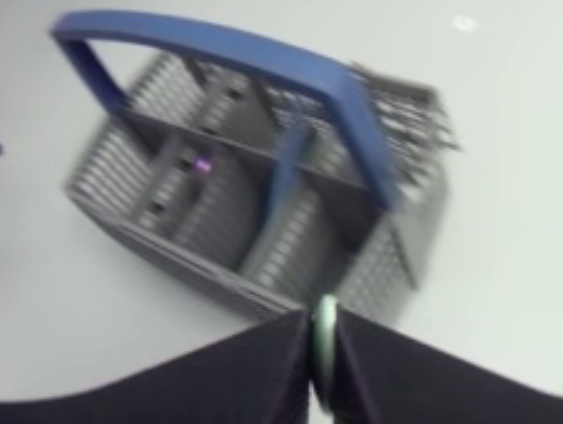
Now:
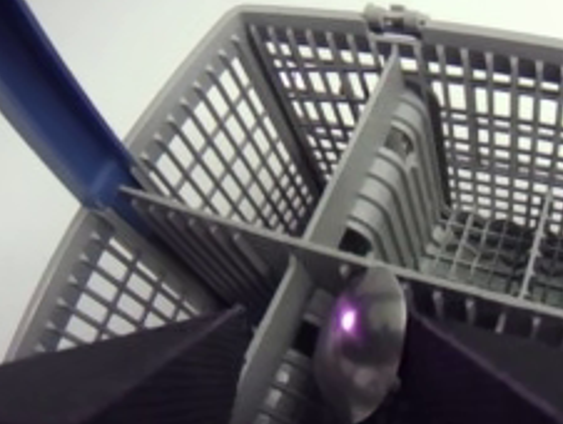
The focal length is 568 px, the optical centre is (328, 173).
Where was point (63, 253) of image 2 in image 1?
[91, 138]
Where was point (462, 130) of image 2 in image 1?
[271, 90]
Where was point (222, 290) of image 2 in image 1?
[157, 150]
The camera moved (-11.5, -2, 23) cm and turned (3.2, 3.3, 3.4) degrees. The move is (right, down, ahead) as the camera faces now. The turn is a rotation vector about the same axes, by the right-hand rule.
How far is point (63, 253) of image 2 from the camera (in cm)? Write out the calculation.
In image 1: (91, 138)
Lens distortion: too large to triangulate
Depth by eye ~ 14.1 cm
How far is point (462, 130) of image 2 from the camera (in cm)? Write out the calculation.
In image 1: (271, 90)
Lens distortion: small
With the camera's turn undone = (271, 90) rotated by (-3.2, -3.3, -3.4) degrees = (234, 126)
Parallax in x = 234 - 462 = -228 px
Pixels from centre = 234 - 328 = -94 px
Depth = (focal length * move right - pixels from centre * move ahead) / parallax = (568 * (-11.5) - (-94) * 23) / (-228) = (-6532 - (-2162)) / (-228) = -4370 / (-228) = 19.2 cm
